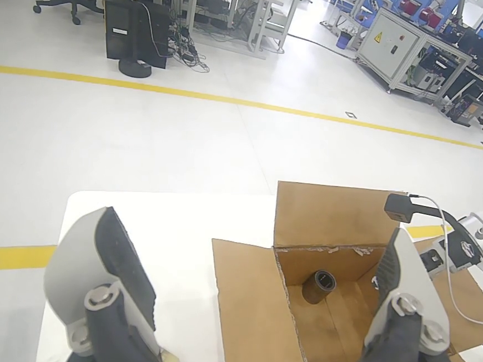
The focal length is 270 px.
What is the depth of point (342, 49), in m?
4.775
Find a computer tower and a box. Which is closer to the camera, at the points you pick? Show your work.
Computer tower: pixel (151, 27), depth ≈ 207.1 cm
Box: pixel (277, 338), depth ≈ 35.6 cm
Compare the depths: 35.6 < 207.1
Closer: box
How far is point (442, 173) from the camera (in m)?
2.924
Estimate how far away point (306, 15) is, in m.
5.549
